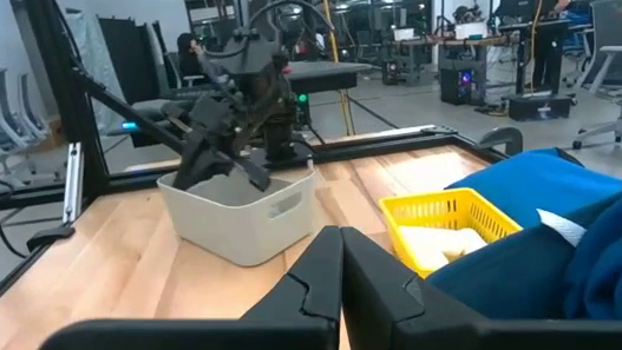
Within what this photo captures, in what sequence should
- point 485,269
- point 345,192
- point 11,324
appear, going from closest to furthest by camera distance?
point 485,269 → point 11,324 → point 345,192

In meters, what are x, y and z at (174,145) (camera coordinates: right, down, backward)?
(-0.257, -0.055, -0.712)

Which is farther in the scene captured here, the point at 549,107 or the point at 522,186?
the point at 549,107

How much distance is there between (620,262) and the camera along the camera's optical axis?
0.638 feet

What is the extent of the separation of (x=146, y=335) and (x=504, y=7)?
187.56 inches

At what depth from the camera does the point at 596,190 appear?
0.38m

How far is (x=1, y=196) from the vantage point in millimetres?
705

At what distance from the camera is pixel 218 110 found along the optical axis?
0.51m

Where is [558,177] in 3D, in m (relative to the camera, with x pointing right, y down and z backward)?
(0.271, 0.003, -0.416)

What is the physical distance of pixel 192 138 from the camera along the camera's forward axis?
1.654 feet

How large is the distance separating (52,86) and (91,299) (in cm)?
42.2

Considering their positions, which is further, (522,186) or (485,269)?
(522,186)

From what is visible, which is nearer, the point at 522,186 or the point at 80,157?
the point at 522,186

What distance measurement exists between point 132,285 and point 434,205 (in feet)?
1.18

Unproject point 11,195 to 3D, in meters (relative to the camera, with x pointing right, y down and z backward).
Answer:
(-0.565, 0.038, -0.707)

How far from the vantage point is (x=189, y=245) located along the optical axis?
0.50 m

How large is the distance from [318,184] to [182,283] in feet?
1.01

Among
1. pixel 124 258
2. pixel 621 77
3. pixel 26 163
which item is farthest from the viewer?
pixel 26 163

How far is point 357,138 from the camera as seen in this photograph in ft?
2.80

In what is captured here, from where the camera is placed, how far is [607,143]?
313.1cm

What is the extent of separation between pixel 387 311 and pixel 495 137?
72.4 centimetres

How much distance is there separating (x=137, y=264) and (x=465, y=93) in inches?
184.04

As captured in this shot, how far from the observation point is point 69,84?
0.65 metres
